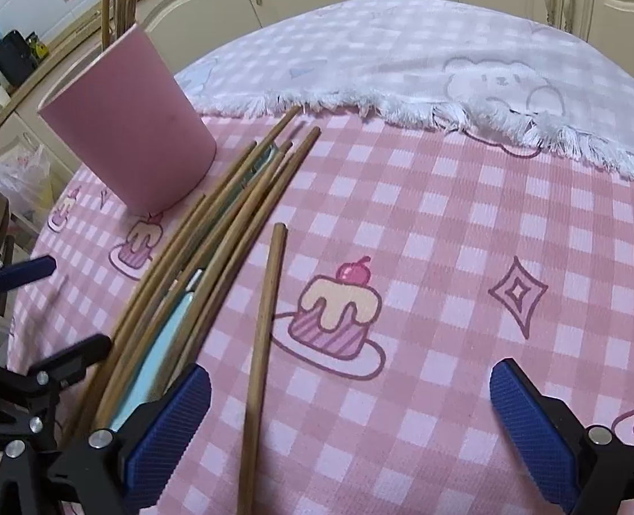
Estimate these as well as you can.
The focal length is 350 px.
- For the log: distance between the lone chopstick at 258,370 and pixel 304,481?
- 5.1 centimetres
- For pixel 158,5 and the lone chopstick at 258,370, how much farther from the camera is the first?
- 65.5 centimetres
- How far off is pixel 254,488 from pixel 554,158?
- 21.4 centimetres
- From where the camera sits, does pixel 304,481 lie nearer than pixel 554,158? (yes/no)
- yes
